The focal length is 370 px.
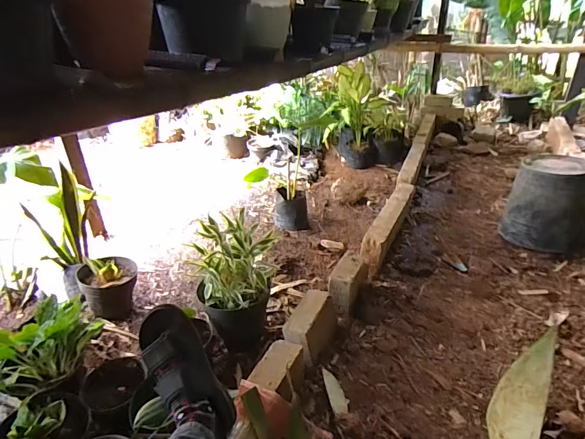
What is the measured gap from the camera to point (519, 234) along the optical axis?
5.091 feet

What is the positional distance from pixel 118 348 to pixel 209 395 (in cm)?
58.4

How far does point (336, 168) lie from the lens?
2590 mm

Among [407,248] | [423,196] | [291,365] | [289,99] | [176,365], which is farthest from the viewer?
[289,99]

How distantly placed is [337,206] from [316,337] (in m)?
1.07

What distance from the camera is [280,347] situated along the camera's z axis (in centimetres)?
92.1

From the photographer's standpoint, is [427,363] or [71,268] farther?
[71,268]

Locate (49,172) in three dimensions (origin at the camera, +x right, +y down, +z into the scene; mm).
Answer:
(-760, -146, 1156)

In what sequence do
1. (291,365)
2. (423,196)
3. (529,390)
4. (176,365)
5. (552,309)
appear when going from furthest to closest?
1. (423,196)
2. (552,309)
3. (291,365)
4. (176,365)
5. (529,390)

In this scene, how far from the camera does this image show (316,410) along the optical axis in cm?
92.2

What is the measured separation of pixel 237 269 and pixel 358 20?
3.513 ft

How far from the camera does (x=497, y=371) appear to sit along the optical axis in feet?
3.36

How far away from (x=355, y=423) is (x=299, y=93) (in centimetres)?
237.3

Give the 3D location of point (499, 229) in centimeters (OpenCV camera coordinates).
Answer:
(92.9, 4.6, 165.9)

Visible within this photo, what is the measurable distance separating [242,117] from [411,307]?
1.88 metres

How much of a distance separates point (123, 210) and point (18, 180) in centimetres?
81.7

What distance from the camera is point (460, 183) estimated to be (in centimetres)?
219.3

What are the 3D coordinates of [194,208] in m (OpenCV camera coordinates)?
(-0.554, -0.062, 2.086)

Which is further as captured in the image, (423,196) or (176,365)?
(423,196)

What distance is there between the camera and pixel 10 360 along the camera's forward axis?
876 mm

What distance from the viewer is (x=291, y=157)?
2.47 meters

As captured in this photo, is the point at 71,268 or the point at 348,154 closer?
the point at 71,268

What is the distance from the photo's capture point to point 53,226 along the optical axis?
1.21 meters
